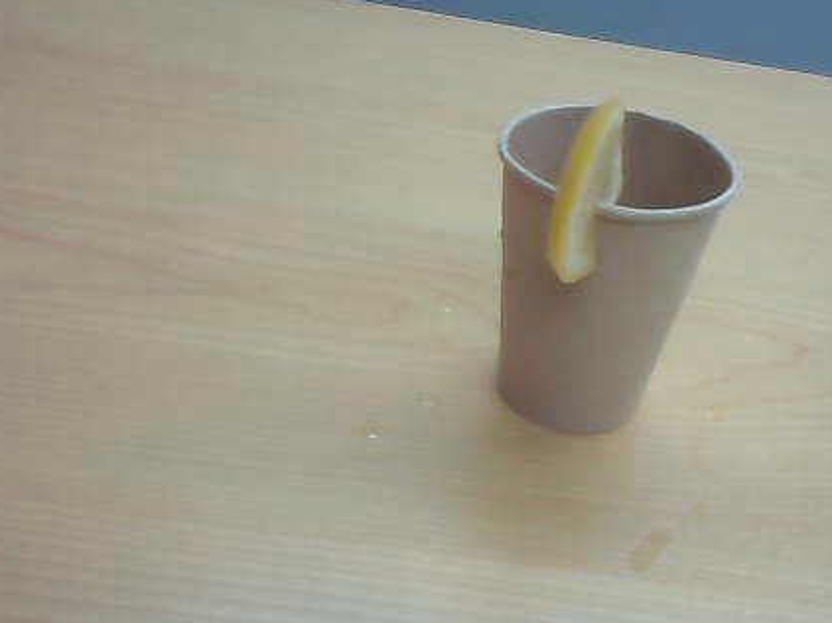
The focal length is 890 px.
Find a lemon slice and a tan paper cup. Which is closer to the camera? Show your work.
Lemon slice: pixel (592, 166), depth ≈ 22.1 cm
Tan paper cup: pixel (578, 346), depth ≈ 28.0 cm
Comparison: 22.1 < 28.0
Answer: lemon slice
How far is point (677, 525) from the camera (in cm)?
28.3
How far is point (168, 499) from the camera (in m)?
0.259
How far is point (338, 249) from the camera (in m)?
0.381
